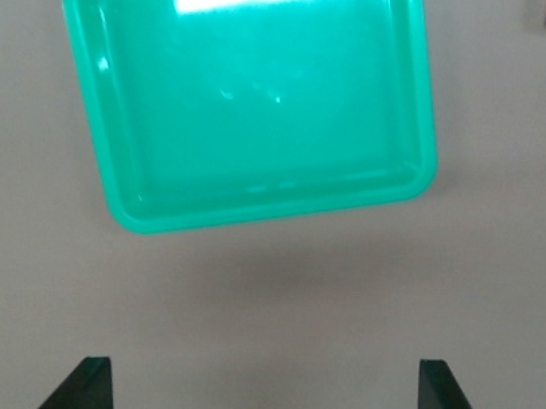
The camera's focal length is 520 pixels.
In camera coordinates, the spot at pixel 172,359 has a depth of 24.2 inches.
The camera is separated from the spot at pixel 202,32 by 20.0 inches.
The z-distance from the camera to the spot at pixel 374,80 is 20.1 inches.
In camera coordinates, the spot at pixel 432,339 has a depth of 23.2 inches.
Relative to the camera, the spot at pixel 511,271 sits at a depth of 22.1 inches.
